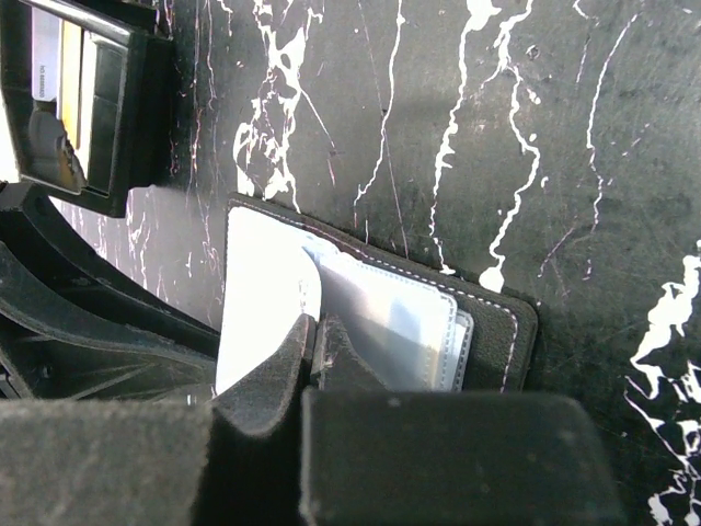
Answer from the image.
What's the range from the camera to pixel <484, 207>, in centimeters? Roughly 12.4 centimeters from the viewpoint.
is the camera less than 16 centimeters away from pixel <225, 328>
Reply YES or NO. NO
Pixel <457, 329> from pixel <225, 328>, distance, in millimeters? Estimated: 135 millimeters.
